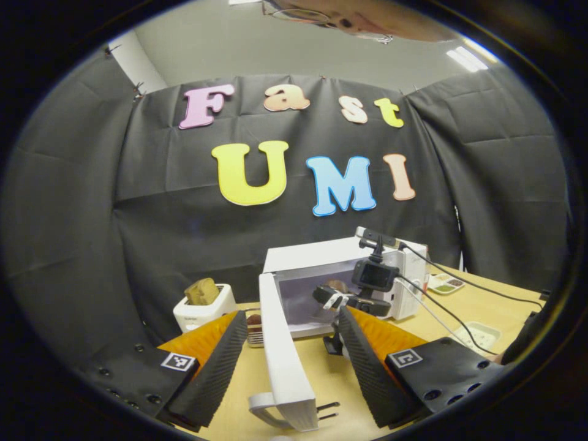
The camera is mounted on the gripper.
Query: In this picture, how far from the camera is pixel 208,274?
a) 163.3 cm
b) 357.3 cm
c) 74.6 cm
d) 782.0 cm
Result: c
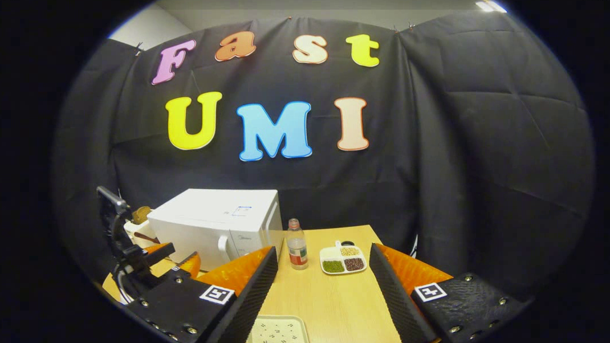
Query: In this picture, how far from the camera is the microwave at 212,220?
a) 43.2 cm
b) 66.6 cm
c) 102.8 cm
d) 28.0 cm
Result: a
